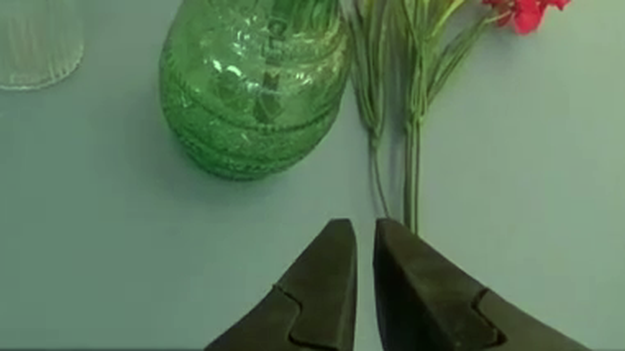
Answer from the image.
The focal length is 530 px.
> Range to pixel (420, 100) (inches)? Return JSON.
{"value_in": 11.2}
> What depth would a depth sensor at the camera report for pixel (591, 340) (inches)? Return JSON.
{"value_in": 10.1}
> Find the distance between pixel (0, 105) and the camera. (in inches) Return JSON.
{"value_in": 8.9}
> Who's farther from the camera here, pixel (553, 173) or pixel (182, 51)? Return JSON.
{"value": "pixel (553, 173)"}
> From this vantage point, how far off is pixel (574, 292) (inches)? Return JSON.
{"value_in": 10.5}
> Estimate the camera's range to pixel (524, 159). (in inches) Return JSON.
{"value_in": 11.9}
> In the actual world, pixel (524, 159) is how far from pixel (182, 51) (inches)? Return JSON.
{"value_in": 8.1}
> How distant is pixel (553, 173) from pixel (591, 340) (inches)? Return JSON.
{"value_in": 3.7}
